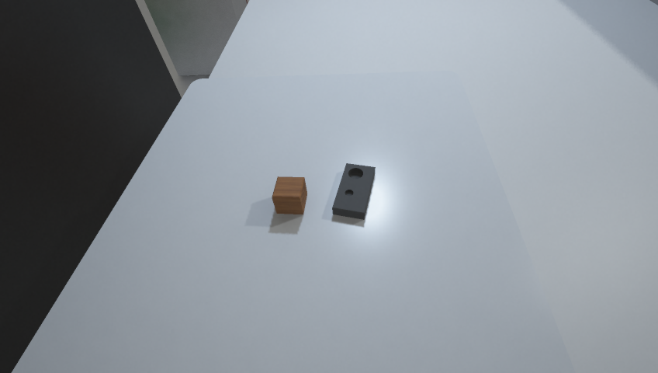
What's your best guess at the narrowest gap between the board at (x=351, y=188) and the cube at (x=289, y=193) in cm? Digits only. 3
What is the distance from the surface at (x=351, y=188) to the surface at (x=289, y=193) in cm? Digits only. 6
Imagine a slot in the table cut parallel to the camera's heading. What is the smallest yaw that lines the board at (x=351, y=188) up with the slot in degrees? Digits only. 19
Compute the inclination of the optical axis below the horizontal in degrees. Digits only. 49
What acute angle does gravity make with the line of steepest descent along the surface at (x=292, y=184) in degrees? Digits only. 90
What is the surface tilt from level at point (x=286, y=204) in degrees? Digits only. 90
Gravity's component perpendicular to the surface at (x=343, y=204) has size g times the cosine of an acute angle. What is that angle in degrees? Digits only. 1
